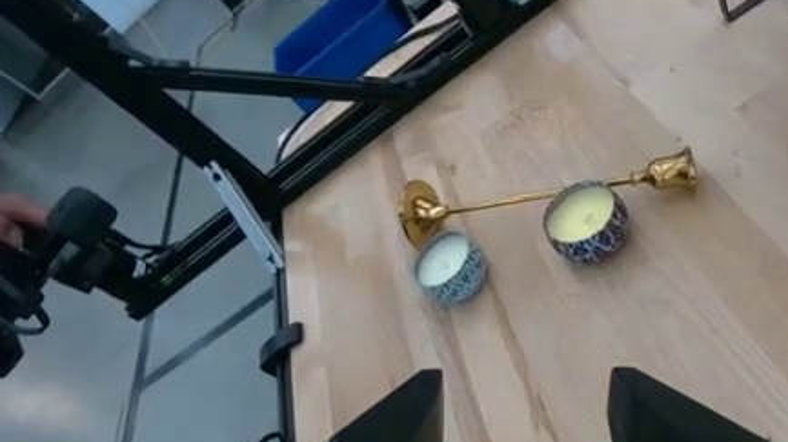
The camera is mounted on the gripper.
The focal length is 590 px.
Let me know the depth of the gold candle stick holder at [670, 171]. In mm, please.
About 428 mm.

The gold candle stick holder at [670, 171], relative to the gripper: left side or right side?
Right.

